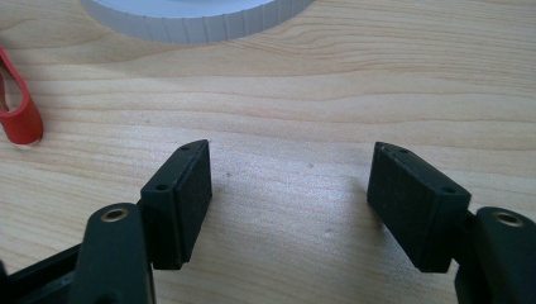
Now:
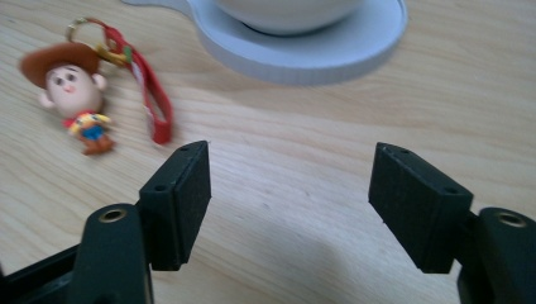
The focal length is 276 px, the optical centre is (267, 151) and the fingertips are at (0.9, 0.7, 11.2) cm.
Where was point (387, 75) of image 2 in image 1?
[317, 15]
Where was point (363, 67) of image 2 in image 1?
[286, 7]
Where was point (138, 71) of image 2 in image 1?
out of view
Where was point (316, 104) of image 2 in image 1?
[234, 61]
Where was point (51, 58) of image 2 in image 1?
out of view
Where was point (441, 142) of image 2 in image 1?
[387, 83]
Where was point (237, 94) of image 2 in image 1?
[132, 64]
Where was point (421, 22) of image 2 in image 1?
out of view
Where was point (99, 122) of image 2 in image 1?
out of view
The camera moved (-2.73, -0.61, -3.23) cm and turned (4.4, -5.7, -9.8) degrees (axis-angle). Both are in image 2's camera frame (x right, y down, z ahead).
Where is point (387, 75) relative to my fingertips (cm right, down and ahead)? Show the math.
Same point in image 1: (317, 15)
Lens distortion: small
With the camera's turn undone = (317, 15) rotated by (-4.4, 5.7, 9.8) degrees = (364, 50)
Shift in y = 50 − 75 = -25 px
Pixels from centre = 50 − 151 = -101 px
Depth = (focal length × move down − pixels from centre × move ahead) / shift = (276 × (-0.61) − (-101) × (-3.23)) / (-25) = (-168.36 − 326.23) / (-25) = -494.59 / (-25) = 19.8 cm
Right of the camera = (x − centre x) × depth / focal length = (387 − 267) × 19.8 / 276 = 8.6 cm
Down from the camera = (y − centre y) × depth / focal length = (75 − 151) × 19.8 / 276 = -5.5 cm
From the fingertips = (right, down, depth) − fingertips = (8.6, -5.5, 19.8) − (0.9, 0.7, 11.2) = (7.7, -6.2, 8.6) cm
Would the fingertips close on that exact spot? no
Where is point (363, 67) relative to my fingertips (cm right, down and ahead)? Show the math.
Same point in image 1: (286, 7)
Lens distortion: small
With the camera's turn undone = (286, 7) rotated by (-4.4, 5.7, 9.8) degrees = (335, 38)
Shift in y = 38 − 67 = -29 px
Pixels from centre = 38 − 151 = -113 px
Depth = (focal length × move down − pixels from centre × move ahead) / shift = (276 × (-0.61) − (-113) × (-3.23)) / (-29) = (-168.36 − 364.99) / (-29) = -533.35 / (-29) = 18.4 cm
Right of the camera = (x − centre x) × depth / focal length = (363 − 267) × 18.4 / 276 = 6.4 cm
Down from the camera = (y − centre y) × depth / focal length = (67 − 151) × 18.4 / 276 = -5.6 cm
From the fingertips = (right, down, depth) − fingertips = (6.4, -5.6, 18.4) − (0.9, 0.7, 11.2) = (5.5, -6.3, 7.2) cm
Would the fingertips close on that exact spot? no
